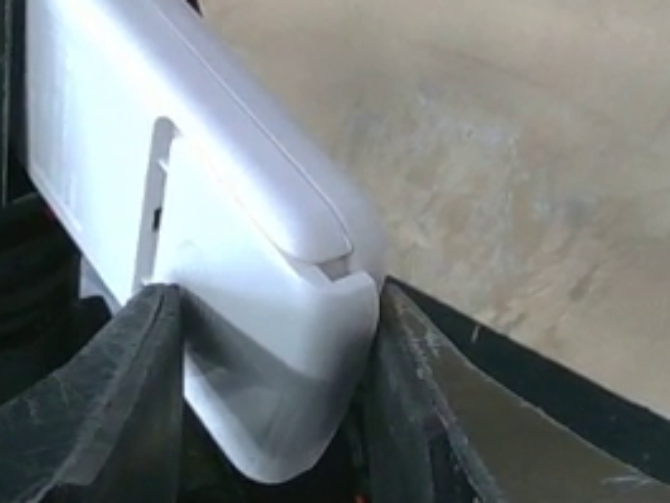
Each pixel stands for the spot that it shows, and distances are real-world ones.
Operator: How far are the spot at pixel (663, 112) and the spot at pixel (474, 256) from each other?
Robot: It's about 9.9 cm.
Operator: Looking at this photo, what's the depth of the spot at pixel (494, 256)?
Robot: It's roughly 38.6 cm from the lens.
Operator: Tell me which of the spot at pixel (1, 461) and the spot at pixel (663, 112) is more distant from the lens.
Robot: It would be the spot at pixel (663, 112).
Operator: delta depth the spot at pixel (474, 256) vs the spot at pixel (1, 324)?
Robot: My estimate is 15.2 cm.
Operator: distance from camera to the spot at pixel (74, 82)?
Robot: Somewhere near 14.7 cm.
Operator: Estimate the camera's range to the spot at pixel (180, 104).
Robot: That's 12.8 cm.
